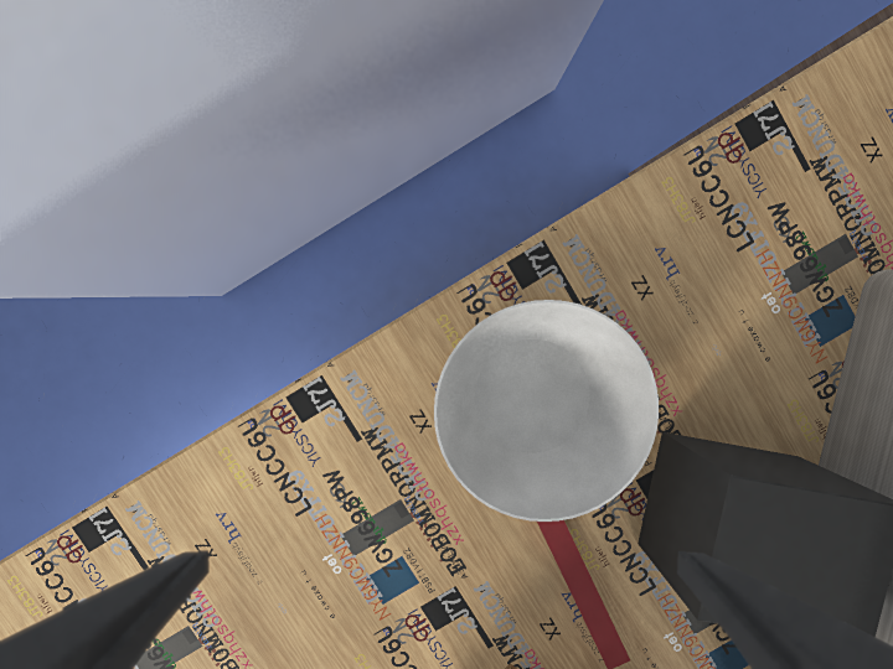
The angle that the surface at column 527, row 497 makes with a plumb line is 25°.
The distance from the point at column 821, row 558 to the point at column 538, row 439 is 14cm.
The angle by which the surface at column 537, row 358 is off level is 0°.
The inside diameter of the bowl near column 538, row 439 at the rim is 11cm.
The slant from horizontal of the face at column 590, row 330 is 62°.
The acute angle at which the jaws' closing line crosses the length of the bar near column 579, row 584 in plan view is 64°.
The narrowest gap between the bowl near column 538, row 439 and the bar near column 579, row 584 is 2cm.
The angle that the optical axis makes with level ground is 86°.
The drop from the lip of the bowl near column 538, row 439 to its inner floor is 4cm.
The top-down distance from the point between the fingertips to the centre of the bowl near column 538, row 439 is 5cm.
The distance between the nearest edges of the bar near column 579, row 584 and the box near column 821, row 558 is 3cm.
